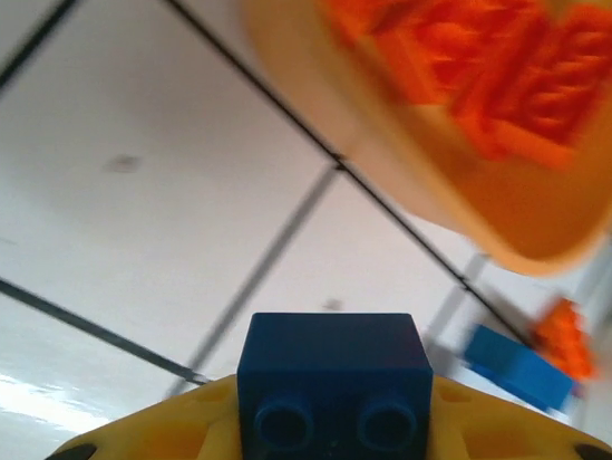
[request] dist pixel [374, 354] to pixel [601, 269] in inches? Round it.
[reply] about 11in
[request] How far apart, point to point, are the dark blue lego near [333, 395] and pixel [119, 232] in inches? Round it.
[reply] about 4in
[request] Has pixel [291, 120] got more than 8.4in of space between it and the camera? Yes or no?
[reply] no
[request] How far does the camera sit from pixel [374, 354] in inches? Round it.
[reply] about 3in
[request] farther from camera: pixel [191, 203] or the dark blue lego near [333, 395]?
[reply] pixel [191, 203]
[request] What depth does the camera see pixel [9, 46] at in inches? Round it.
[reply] about 5in
